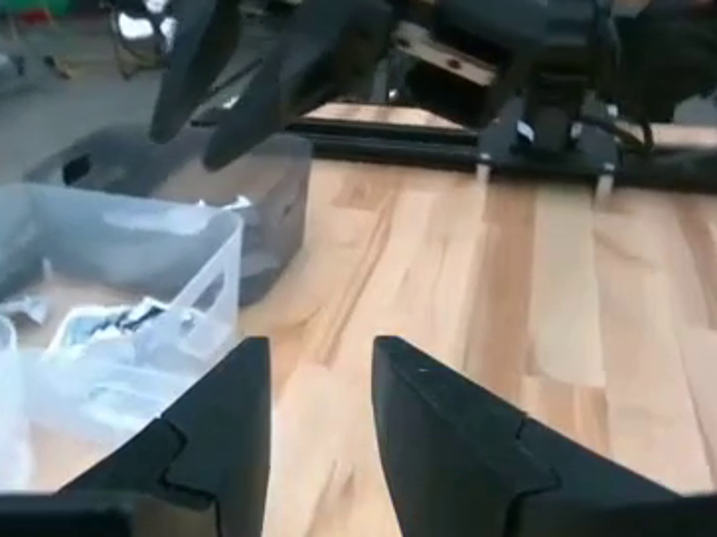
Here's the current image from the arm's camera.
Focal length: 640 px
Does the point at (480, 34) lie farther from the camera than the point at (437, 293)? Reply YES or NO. NO
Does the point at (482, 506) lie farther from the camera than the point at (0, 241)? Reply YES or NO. NO
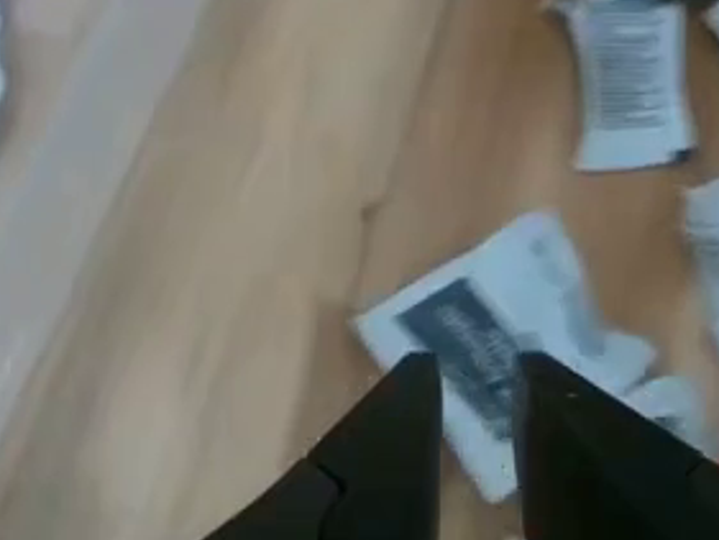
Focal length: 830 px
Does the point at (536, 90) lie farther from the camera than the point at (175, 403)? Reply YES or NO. YES
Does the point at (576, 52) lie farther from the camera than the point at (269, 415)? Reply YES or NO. YES
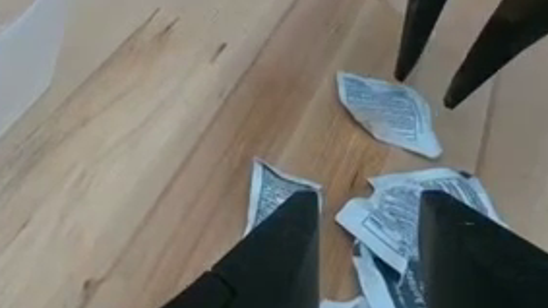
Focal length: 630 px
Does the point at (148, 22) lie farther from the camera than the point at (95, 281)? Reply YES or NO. YES
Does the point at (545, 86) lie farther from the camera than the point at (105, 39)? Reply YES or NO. YES
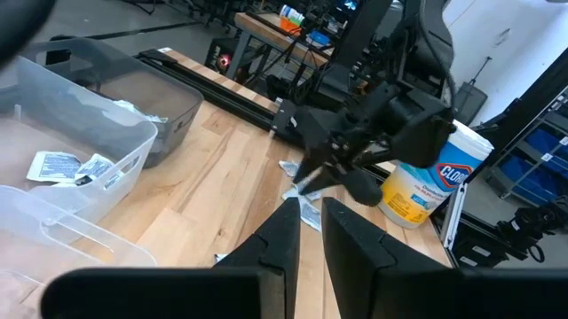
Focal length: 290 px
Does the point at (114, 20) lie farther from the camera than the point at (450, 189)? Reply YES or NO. YES
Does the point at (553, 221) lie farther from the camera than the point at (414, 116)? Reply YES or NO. YES
